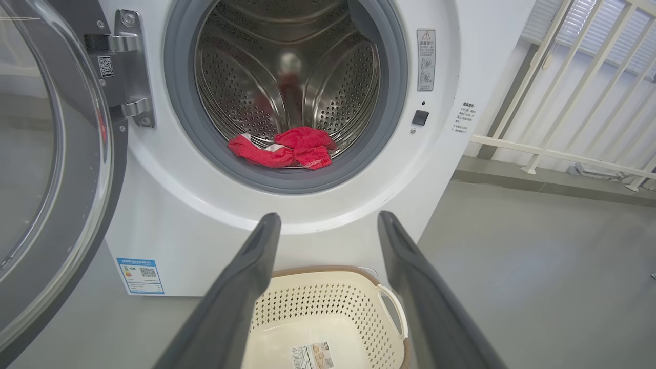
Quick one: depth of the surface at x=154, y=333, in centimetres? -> ~48.7 cm
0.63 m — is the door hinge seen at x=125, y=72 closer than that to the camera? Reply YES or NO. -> YES
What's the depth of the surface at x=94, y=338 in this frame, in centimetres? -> ~45.7 cm
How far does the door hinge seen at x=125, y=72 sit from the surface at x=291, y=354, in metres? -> ~0.548 m
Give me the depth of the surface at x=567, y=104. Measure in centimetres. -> ~131.6 cm
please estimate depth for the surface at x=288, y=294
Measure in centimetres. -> ~53.1 cm
